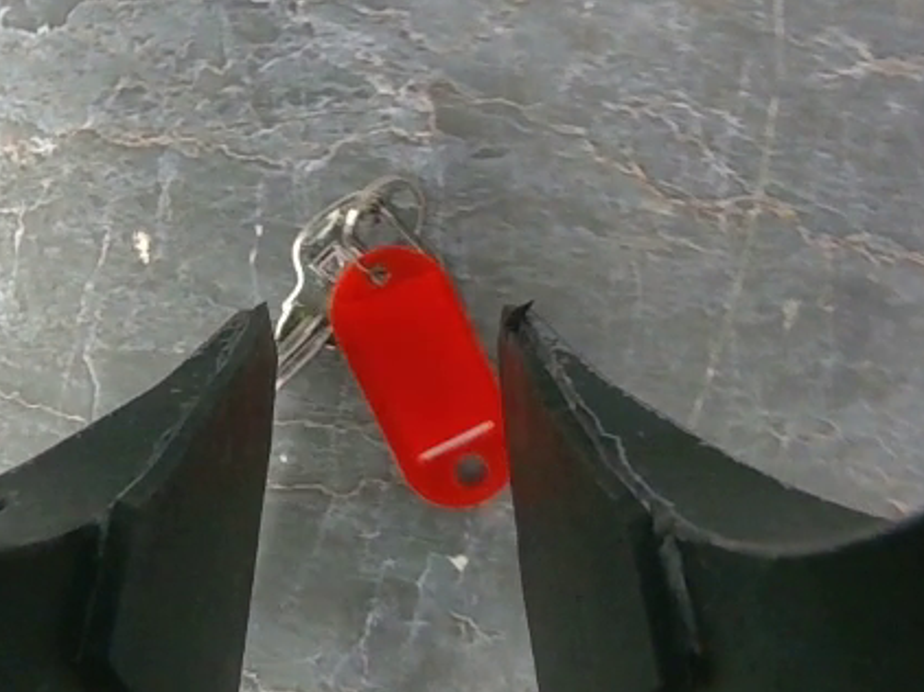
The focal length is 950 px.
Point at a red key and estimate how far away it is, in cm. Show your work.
Position in the image: (403, 333)
Opposite edges: (365, 255), (487, 498)
Size in pixels = √((487 − 365)² + (498 − 255)²) = 272 px
Real size ≈ 4.8 cm
Depth = focal length × real size ÷ size in pixels = 950 × 4.8 ÷ 272 = 16.8 cm
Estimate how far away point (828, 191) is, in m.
0.176
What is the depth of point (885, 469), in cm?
17.6
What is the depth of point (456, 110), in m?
0.171
